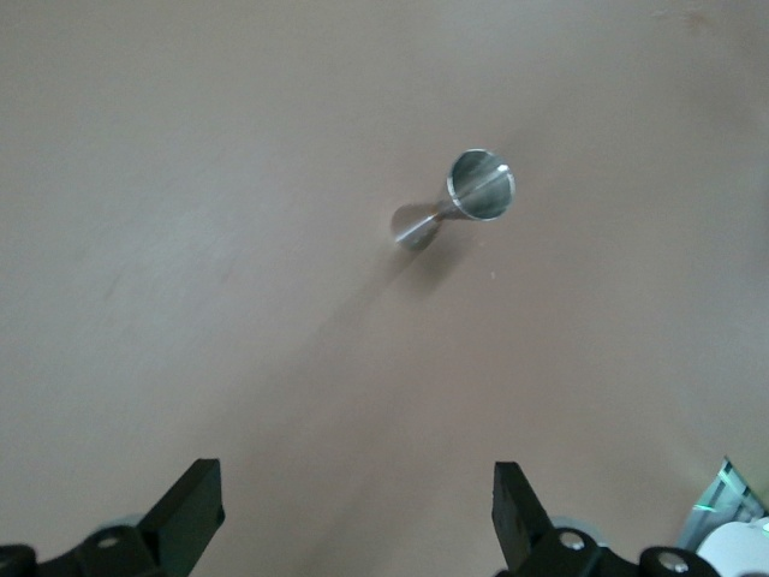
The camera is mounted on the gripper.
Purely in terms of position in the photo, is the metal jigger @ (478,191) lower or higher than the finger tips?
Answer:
higher
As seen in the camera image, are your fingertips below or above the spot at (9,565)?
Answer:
above
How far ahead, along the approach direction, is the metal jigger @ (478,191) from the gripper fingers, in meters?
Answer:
0.166 meters
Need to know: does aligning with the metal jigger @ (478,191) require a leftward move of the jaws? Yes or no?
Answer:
no
